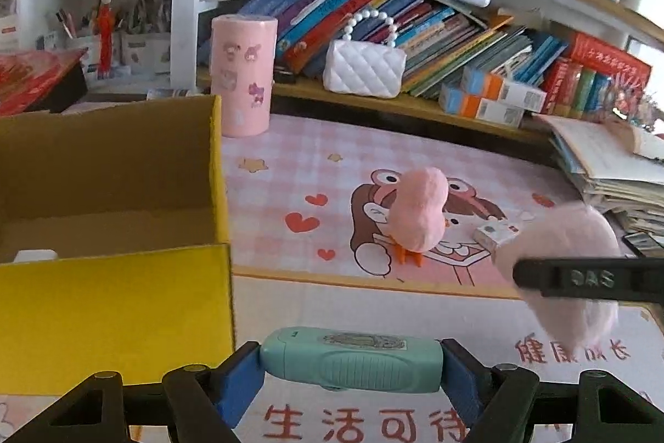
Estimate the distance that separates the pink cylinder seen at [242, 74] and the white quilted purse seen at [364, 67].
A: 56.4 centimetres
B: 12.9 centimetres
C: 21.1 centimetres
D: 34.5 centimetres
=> C
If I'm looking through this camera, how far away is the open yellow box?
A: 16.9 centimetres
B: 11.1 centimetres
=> A
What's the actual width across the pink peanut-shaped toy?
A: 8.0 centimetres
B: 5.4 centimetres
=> B
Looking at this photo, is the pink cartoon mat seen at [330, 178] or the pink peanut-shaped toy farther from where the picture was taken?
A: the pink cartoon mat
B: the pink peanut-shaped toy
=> A
